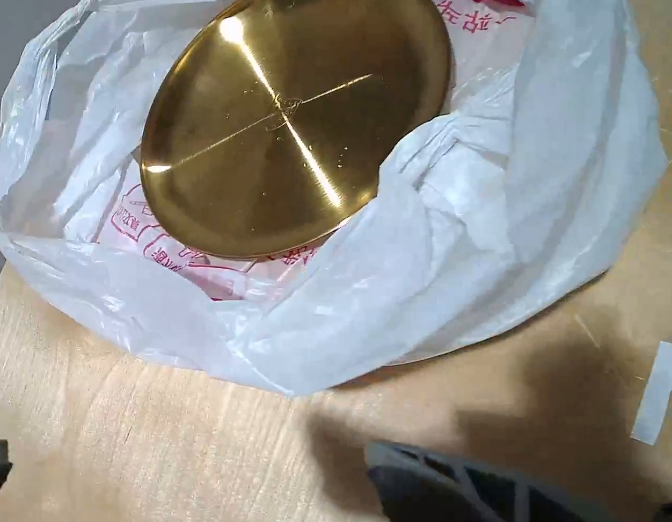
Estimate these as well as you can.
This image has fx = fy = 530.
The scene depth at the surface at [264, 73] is 15.3 inches.
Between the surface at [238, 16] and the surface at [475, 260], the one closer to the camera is the surface at [475, 260].
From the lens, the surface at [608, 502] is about 8.8 inches away.
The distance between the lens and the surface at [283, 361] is 8.6 inches.
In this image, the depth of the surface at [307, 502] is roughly 10.5 inches.
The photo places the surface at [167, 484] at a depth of 11.7 inches.
